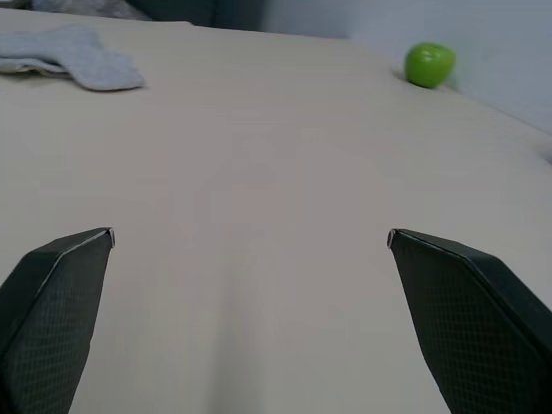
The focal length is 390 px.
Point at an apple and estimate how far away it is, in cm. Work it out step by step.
Location: (429, 64)
Edge pixels: (405, 60), (452, 70)
Size in the image = sqrt((452 - 405)^2 + (70 - 60)^2) = 48 px
Physical size ≈ 7.7 cm
Distance from the camera = focal length * physical size / size in the image = 390 * 7.7 / 48 = 62.6 cm
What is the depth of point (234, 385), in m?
0.162
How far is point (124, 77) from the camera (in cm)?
40.6
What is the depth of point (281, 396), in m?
0.160
